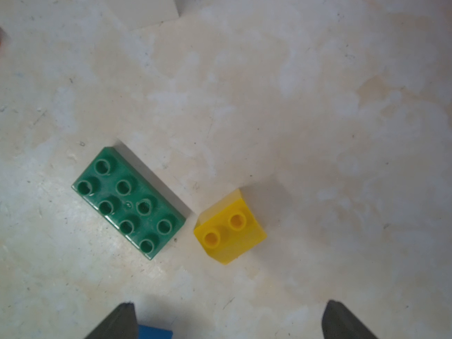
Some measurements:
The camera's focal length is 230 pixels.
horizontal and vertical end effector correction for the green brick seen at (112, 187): 0.073 m left, then 0.017 m up.
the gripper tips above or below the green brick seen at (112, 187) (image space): Below.
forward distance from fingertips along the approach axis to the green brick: 0.058 m.
